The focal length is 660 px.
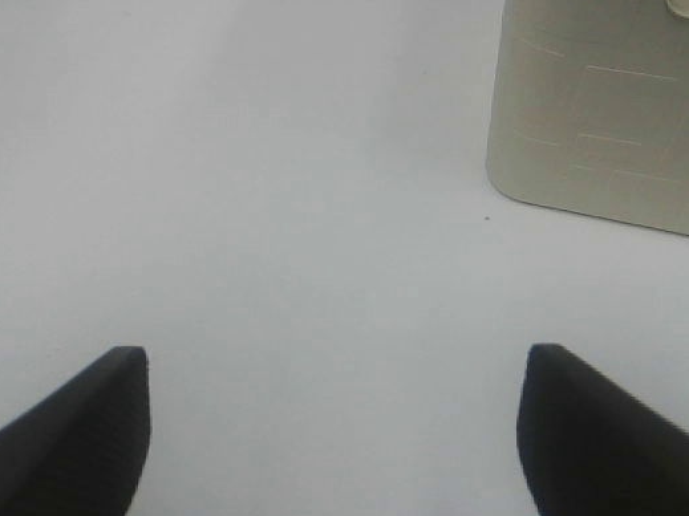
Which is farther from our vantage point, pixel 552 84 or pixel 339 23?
pixel 339 23

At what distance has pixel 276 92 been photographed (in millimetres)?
530

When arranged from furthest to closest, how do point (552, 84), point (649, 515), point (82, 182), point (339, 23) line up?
1. point (339, 23)
2. point (82, 182)
3. point (552, 84)
4. point (649, 515)

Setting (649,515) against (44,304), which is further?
(44,304)

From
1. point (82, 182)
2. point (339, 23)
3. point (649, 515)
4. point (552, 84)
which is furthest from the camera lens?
point (339, 23)

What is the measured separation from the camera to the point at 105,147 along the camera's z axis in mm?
490

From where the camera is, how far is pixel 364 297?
41.1 cm

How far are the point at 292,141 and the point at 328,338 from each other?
171mm

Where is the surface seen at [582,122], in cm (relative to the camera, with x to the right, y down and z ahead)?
(13.7, -7.8, 38.4)

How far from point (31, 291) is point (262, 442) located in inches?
7.01

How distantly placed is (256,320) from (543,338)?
6.66 inches

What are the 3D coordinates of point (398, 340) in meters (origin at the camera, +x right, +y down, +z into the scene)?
(0.032, 0.048, 0.393)

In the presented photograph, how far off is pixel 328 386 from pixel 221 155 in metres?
0.201

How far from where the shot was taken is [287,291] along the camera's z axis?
1.357 feet

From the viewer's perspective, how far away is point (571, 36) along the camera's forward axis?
341mm

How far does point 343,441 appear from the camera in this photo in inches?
14.11

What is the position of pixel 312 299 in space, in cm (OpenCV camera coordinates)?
(-2.0, 2.5, 41.0)

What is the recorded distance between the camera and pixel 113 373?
103mm

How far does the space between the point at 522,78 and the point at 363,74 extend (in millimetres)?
195

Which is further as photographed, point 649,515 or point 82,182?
point 82,182

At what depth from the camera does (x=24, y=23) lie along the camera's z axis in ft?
1.930

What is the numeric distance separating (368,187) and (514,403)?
17.7 centimetres

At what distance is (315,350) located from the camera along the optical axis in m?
0.389
